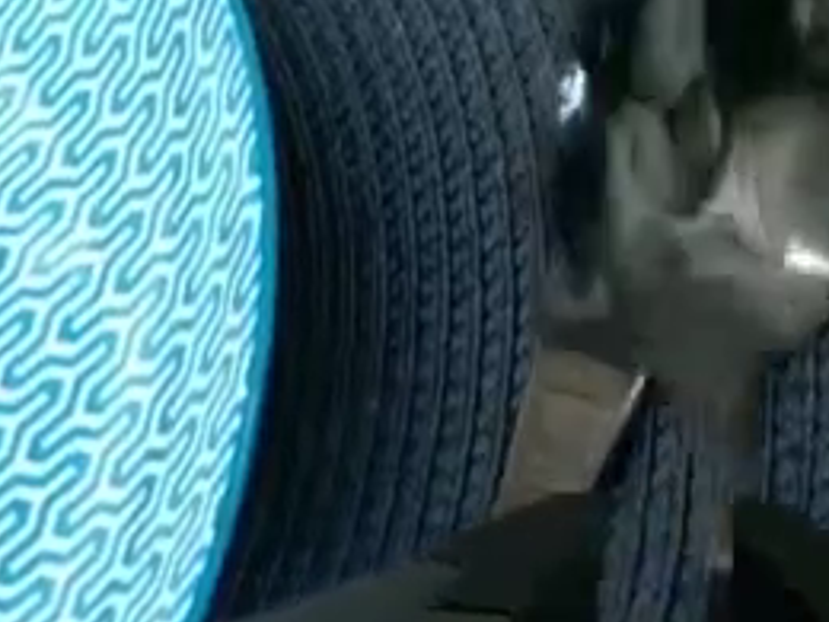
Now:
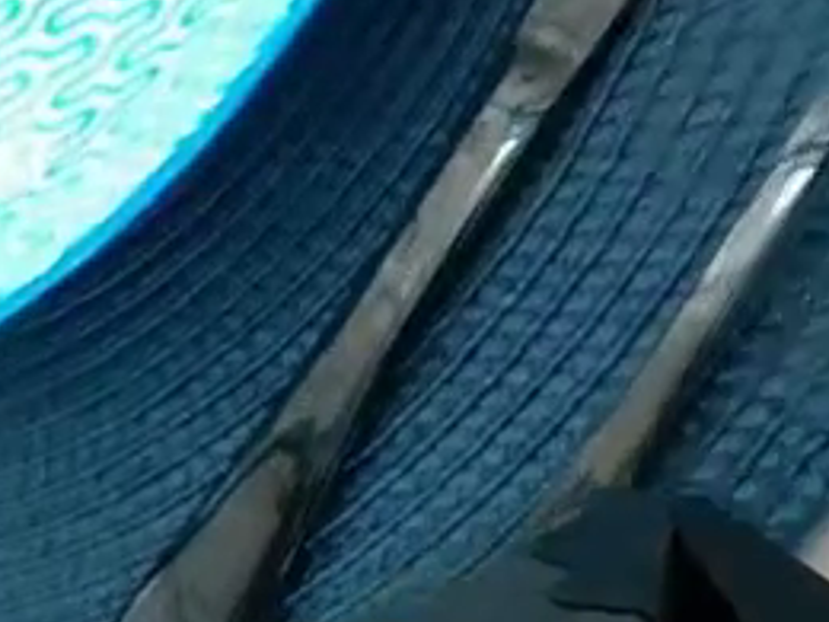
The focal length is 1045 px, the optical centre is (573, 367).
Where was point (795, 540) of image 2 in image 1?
on the gripper
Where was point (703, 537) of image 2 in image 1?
on the gripper
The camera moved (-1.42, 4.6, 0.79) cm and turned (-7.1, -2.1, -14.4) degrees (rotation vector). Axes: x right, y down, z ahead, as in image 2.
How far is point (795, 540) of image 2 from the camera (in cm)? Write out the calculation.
Match in image 1: it moves with the camera, so can't triangulate
Depth by eye ≈ 11.1 cm
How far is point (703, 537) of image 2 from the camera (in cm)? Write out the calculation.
Match in image 1: it moves with the camera, so can't triangulate
Depth by eye ≈ 9.3 cm
